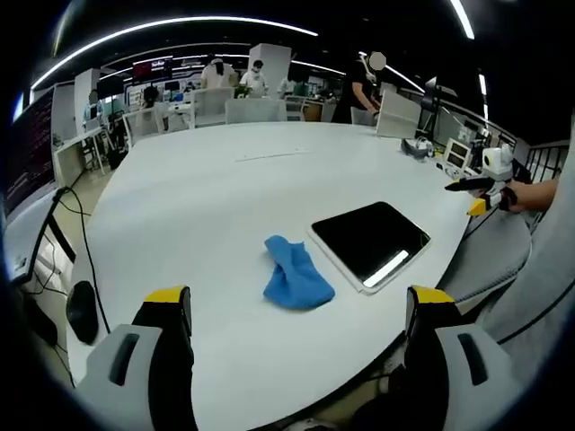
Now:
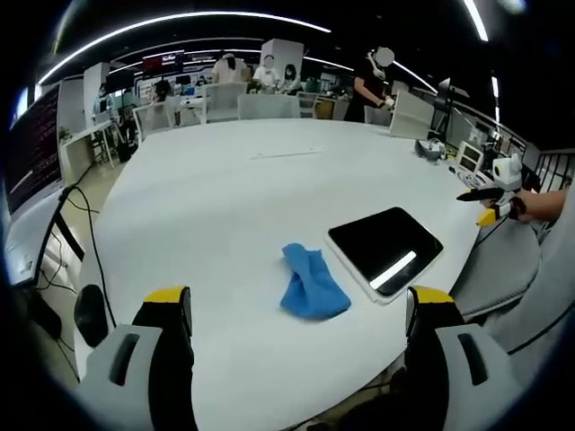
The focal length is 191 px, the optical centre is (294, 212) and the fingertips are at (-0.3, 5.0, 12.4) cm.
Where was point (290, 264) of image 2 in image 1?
[273, 256]
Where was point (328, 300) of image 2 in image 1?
[311, 290]
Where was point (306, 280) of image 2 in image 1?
[288, 271]
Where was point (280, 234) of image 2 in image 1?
[264, 230]
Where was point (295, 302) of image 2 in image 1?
[277, 292]
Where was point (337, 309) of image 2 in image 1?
[321, 299]
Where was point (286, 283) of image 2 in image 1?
[269, 274]
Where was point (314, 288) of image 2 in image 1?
[297, 279]
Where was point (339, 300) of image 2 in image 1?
[322, 290]
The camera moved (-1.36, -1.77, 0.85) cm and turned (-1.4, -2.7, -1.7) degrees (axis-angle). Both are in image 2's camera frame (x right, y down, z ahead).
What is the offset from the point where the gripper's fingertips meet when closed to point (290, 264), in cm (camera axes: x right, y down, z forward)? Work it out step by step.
Match in image 1: (273, 256)
Lens distortion: small
Without the rotation = (273, 256) rotated by (1.4, 2.7, 1.7) degrees = (281, 250)
Parallax in y = 250 - 264 = -14 px
Pixels from centre = 250 - 212 = 38 px
Depth = (focal length * move down - pixels from centre * move ahead) / parallax = (191 * (-1.77) - 38 * 0.85) / (-14) = (-338.07 - 32.3) / (-14) = -370.37 / (-14) = 26.5 cm
Right of the camera ≈ -0.6 cm
Down from the camera ≈ 7.4 cm
Offset = (right, down, depth) - fingertips = (-0.6, 7.4, 26.5) - (-0.3, 5.0, 12.4) = (-0.3, 2.4, 14.1) cm
Would closing now pinch that exact spot? no
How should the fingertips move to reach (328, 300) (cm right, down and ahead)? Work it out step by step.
Match in image 1: (311, 290)
Lens distortion: too large to triangulate
Estimated depth ≈ 23.2 cm
Right of the camera ≈ 4.4 cm
Down from the camera ≈ 11.7 cm
Offset = (right, down, depth) - fingertips = (4.4, 11.7, 23.2) - (-0.3, 5.0, 12.4) = (4.7, 6.7, 10.8) cm
Would closing now pinch that exact spot? no
